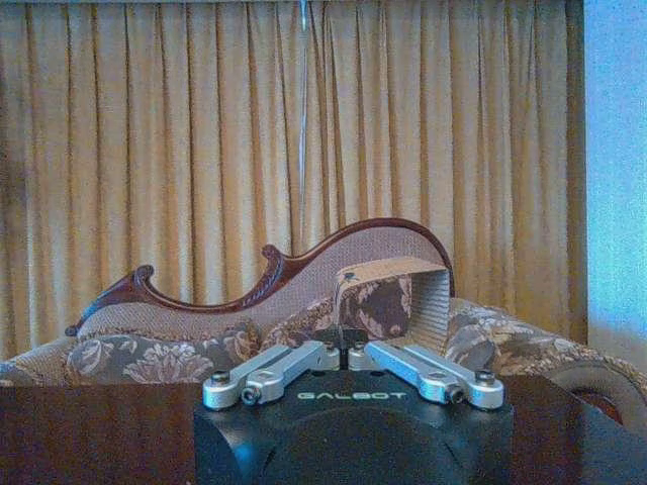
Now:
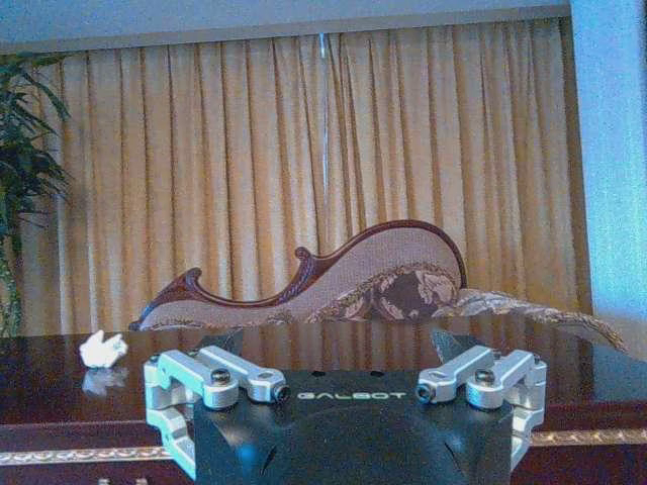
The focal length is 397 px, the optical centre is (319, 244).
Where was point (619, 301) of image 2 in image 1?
[619, 317]
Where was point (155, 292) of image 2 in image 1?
[102, 291]
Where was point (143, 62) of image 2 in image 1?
[95, 21]
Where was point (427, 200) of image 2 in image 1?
[413, 196]
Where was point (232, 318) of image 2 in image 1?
[185, 327]
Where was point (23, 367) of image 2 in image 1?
out of view
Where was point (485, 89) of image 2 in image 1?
[482, 74]
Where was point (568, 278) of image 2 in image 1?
[560, 284]
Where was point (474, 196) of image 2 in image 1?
[465, 192]
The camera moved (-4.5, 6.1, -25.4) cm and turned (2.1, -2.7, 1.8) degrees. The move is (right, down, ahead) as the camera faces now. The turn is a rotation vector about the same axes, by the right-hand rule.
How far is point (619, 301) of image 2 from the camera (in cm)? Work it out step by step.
Same point in image 1: (619, 317)
Lens distortion: small
Without the rotation = (619, 317) rotated by (-2.1, 2.7, -1.8) degrees = (654, 325)
Shift in x = 654 - 619 = 35 px
Pixels from centre = 654 - 319 = 335 px
Depth = (focal length · move right - pixels from centre · move ahead) / shift = (397 · (-4.5) - 335 · (-25.4)) / 35 = (-1786.5 - (-8509)) / 35 = 6722.5 / 35 = 192.1 cm
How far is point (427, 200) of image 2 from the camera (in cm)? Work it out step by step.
Same point in image 1: (413, 196)
Lens distortion: small
Without the rotation = (413, 196) rotated by (-2.1, 2.7, -1.8) degrees = (431, 207)
Shift in y = 207 - 200 = 7 px, too small to triangulate
Depth by eye ≈ 253.9 cm
